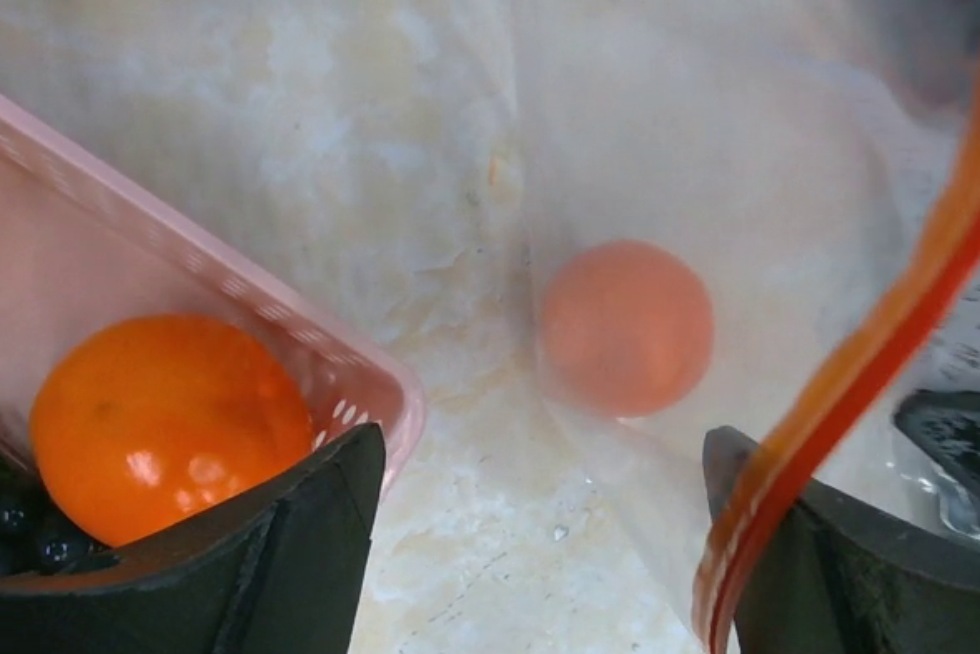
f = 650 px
The gap between the jaw tips and the orange ball at (x=626, y=313) is about 21.1 cm.
The TCP must translate sideways to align with the basket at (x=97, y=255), by 16.7 cm to the left.
Projected onto the approach axis, the distance from the fingertips to the basket comes to 10.1 cm.
